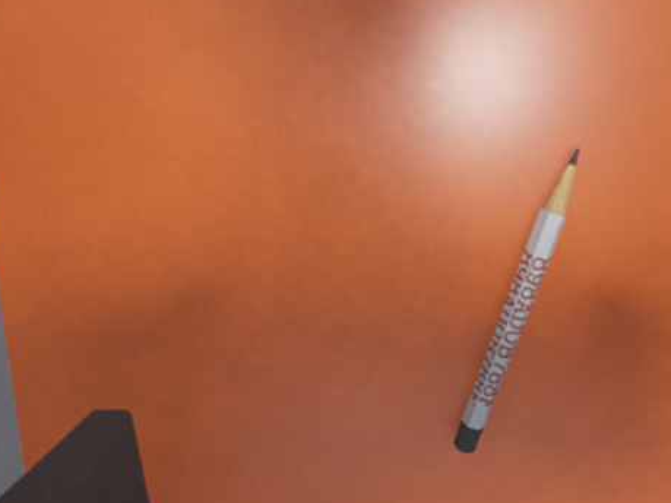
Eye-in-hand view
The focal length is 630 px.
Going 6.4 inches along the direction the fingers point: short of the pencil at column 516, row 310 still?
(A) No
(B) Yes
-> A
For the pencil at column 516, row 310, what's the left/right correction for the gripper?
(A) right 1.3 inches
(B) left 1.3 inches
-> A
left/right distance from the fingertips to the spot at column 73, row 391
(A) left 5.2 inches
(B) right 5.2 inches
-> A
